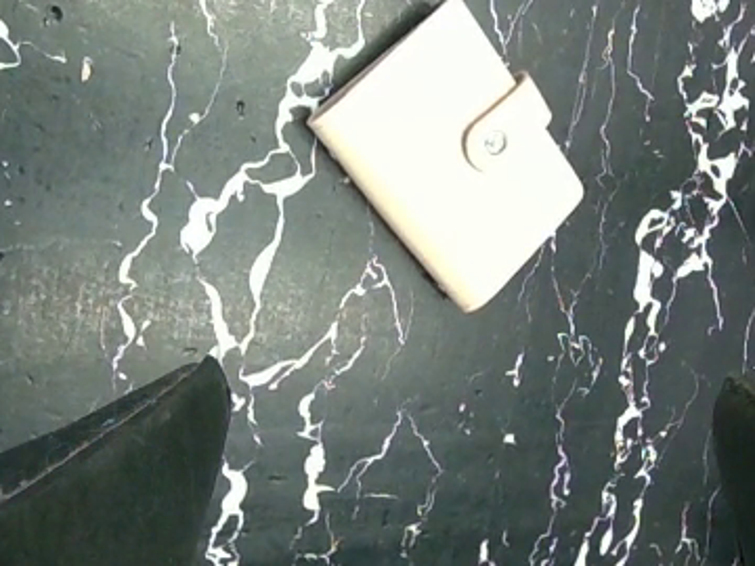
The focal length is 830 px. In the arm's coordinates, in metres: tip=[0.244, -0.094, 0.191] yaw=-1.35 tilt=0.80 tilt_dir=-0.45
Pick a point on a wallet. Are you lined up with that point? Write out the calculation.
Wallet: at (437, 128)
Spot straight below the gripper: (206, 210)
Gap right in the image ~ 0.085 m
Gap up in the image ~ 0.025 m
Image right, in the arm's axes = (cos(yaw), sin(yaw)) = (cos(-1.35), sin(-1.35)) = (0.219, -0.976)
Image up, in the arm's axes = (-sin(yaw), cos(yaw)) = (0.976, 0.219)
Move = gap right * image right + gap up * image up = 0.085 * (0.219, -0.976) + 0.025 * (0.976, 0.219) = (0.043, -0.077) m
Goal = tip + move = (0.244, -0.094) + (0.043, -0.077) = (0.287, -0.171) m
Length of the move = sqrt(0.043**2 + (-0.077)**2) = 0.088 m
Lined up (within 0.02 m)? 0.088 >= 0.02, so no
